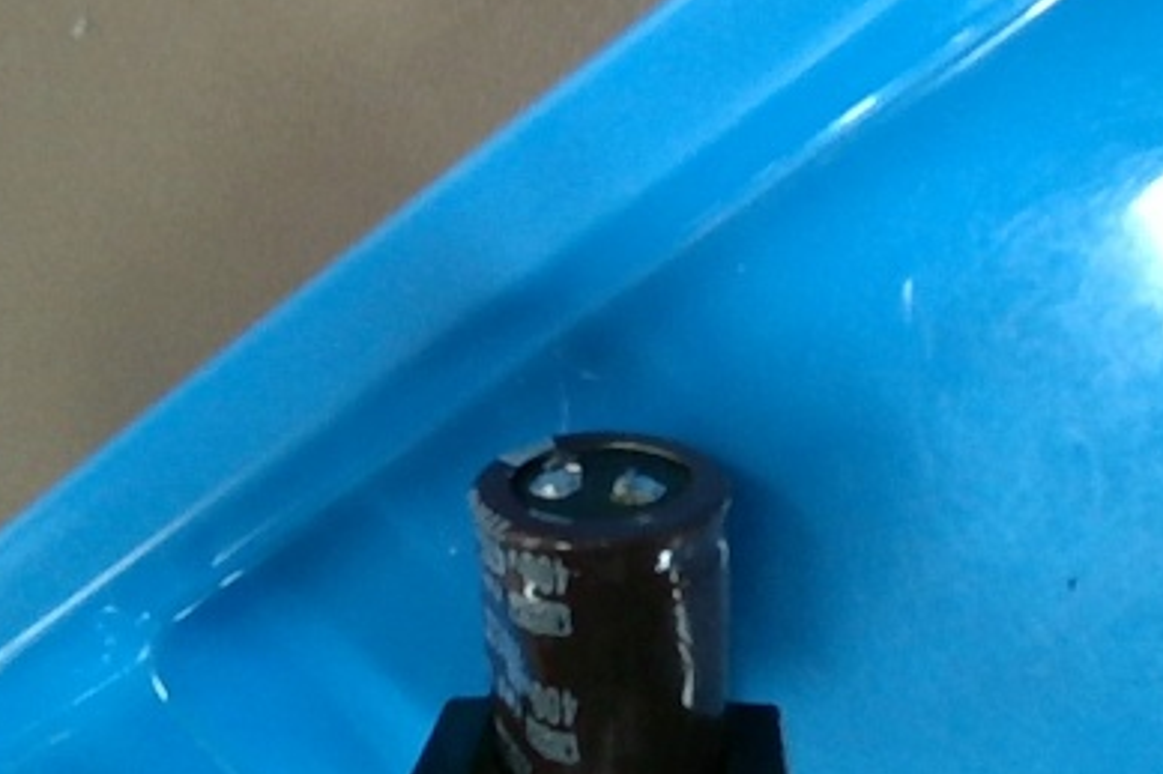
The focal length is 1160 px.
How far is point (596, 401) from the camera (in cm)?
15.4
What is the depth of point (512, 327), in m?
0.14
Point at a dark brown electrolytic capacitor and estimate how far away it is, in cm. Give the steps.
Position in the image: (602, 524)
Opposite edges: (497, 700), (725, 700)
Size in the image = 725 - 497 = 228 px
Physical size ≈ 2.7 cm
Depth = focal length × physical size / size in the image = 1160 × 2.7 / 228 = 13.7 cm
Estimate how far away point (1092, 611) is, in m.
0.16
